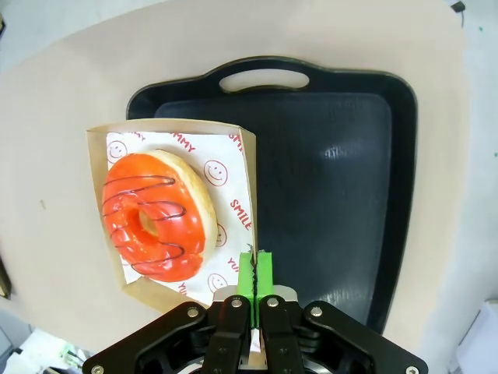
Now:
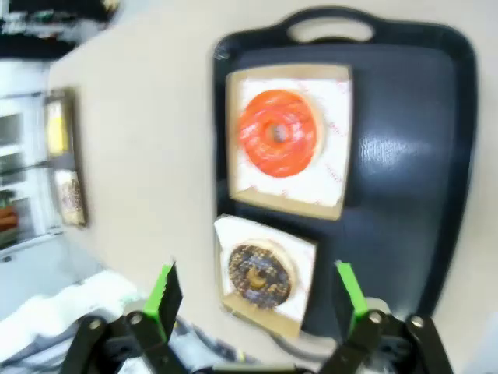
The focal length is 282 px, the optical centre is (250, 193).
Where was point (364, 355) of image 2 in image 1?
on the gripper
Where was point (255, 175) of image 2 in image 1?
hidden
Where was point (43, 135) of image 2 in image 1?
out of view
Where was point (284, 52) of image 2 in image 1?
[209, 104]
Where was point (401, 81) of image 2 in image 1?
[338, 129]
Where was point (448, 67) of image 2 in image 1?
[384, 110]
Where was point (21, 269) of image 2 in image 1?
out of view
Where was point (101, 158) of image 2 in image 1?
[9, 224]
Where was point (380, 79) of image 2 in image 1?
[317, 128]
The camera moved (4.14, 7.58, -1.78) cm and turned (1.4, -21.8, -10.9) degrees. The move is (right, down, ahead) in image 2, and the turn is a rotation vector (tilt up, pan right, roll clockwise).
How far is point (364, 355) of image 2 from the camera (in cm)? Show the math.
Match in image 1: it moves with the camera, so can't triangulate
Depth ≈ 7.7 cm
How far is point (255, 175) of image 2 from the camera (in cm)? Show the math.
Match in image 1: hidden, so can't triangulate
Depth ≈ 31.4 cm
